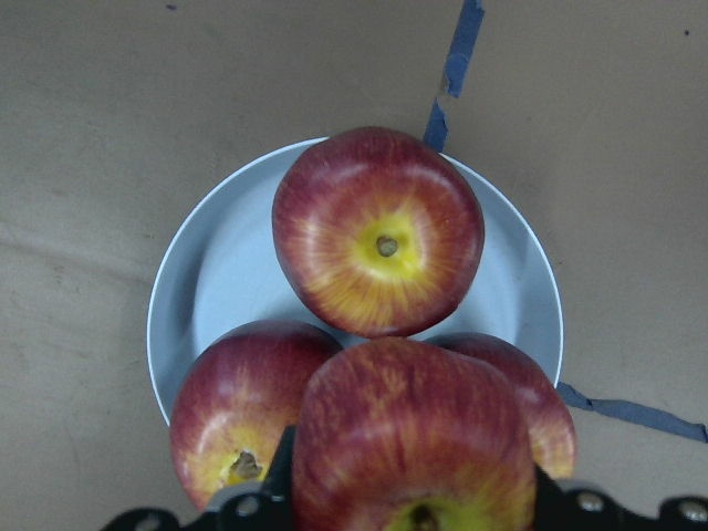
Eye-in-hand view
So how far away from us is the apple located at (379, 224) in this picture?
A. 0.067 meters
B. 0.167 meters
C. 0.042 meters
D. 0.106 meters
B
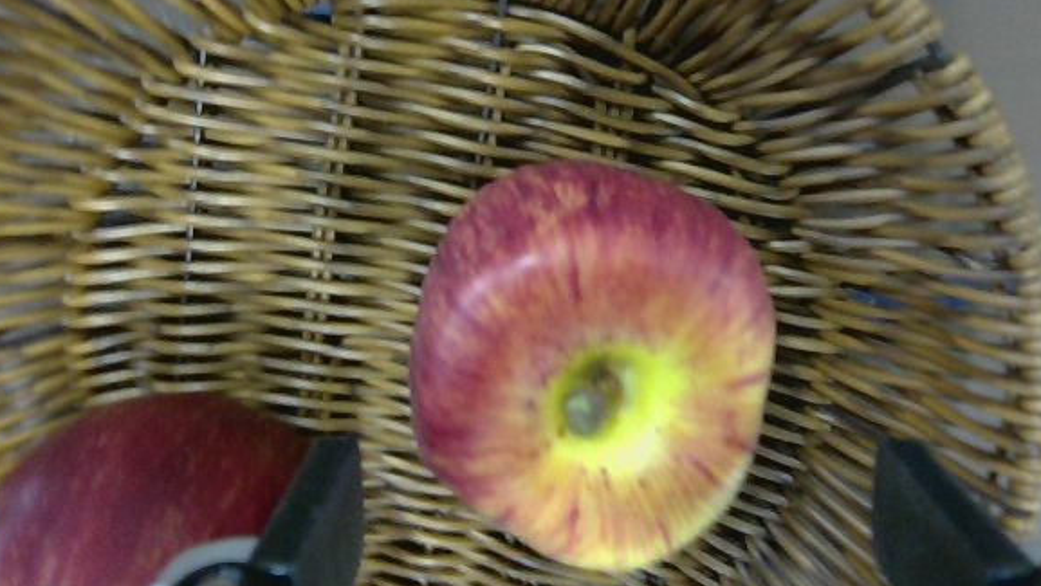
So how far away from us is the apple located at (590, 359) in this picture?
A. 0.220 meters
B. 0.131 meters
B
